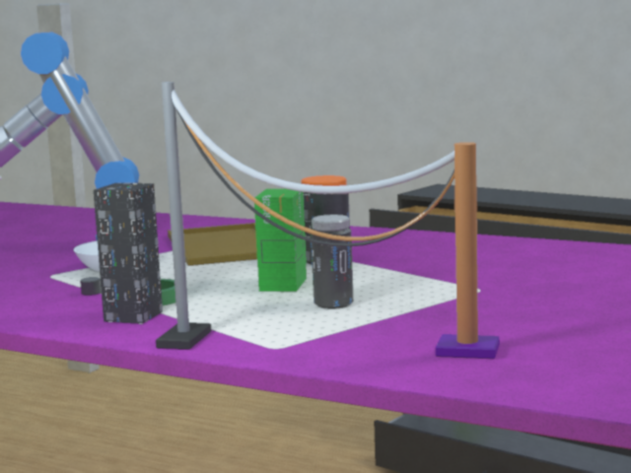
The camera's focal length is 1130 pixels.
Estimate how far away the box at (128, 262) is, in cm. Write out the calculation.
Actual size ~ 21.1 cm
Endpoints: (123, 183), (132, 322)
Size in the image = sqrt((132 - 123)**2 + (322 - 183)**2) = 139 px
Distance from the camera = focal length * actual size / size in the image = 1130 * 21.1 / 139 = 171.5 cm
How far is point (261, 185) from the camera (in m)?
4.738
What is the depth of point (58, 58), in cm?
213.9
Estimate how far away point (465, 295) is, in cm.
148.0
